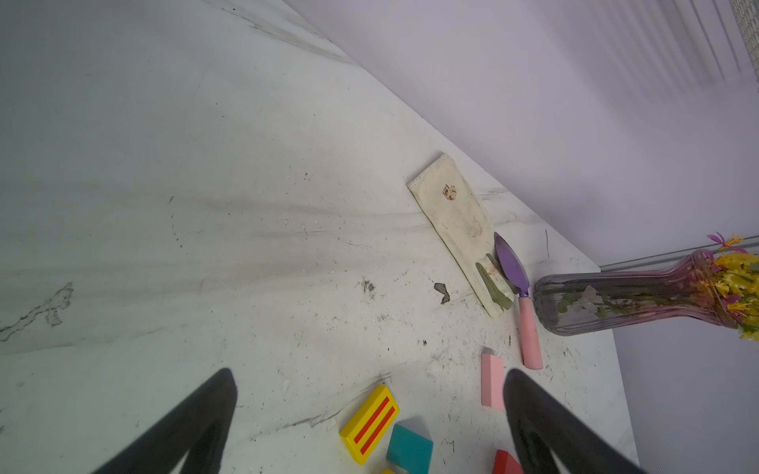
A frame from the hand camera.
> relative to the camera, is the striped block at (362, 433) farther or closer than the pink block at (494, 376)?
Closer
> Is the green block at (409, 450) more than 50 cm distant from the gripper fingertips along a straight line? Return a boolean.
False
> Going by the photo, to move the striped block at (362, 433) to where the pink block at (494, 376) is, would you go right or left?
Right
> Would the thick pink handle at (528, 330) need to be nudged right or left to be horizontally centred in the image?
Left
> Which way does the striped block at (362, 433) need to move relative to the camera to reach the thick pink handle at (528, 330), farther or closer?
Farther
